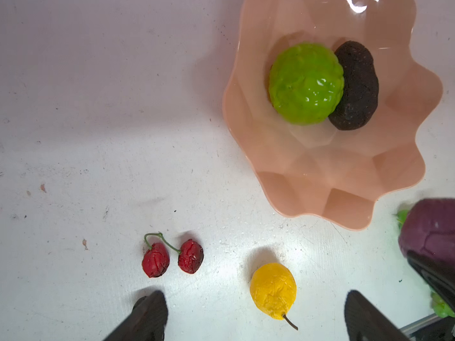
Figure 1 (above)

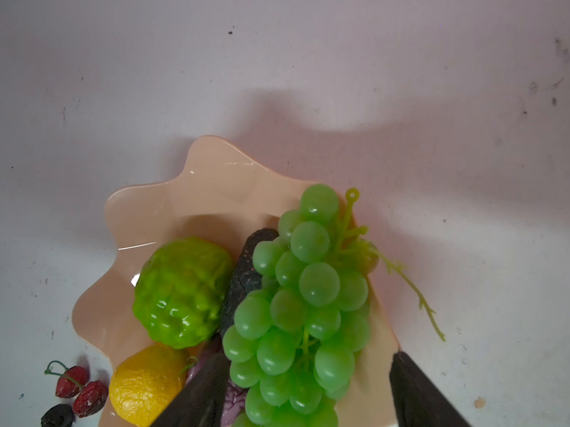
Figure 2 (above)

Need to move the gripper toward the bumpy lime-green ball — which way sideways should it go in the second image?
left
